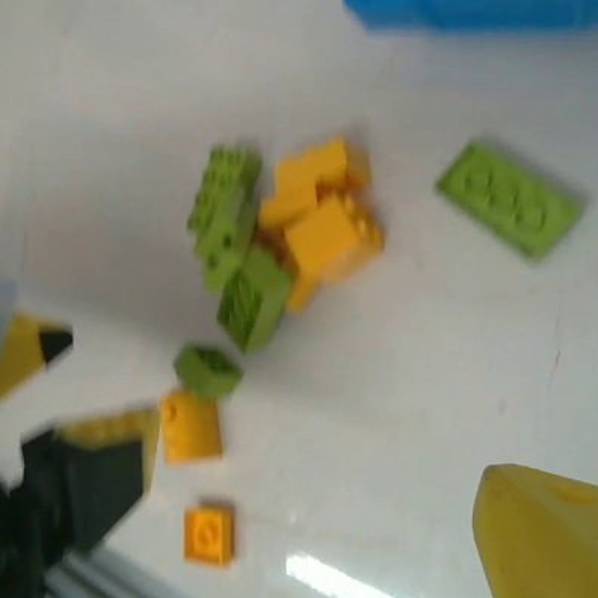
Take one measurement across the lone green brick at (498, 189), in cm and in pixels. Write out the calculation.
Actual size: about 6.6 cm
Endpoints: (454, 160), (567, 233)
Size in pixels = sqrt((567 - 454)^2 + (233 - 160)^2) = 135 px
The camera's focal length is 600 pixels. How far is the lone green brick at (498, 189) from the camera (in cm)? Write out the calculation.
Distance = focal length * actual size / size in pixels = 600 * 6.6 / 135 = 29.3 cm
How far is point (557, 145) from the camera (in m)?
0.288
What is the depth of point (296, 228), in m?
0.339
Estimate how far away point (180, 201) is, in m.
0.449
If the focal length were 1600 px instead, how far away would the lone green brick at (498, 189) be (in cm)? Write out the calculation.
Distance = focal length * actual size / size in pixels = 1600 * 6.6 / 135 = 78.2 cm
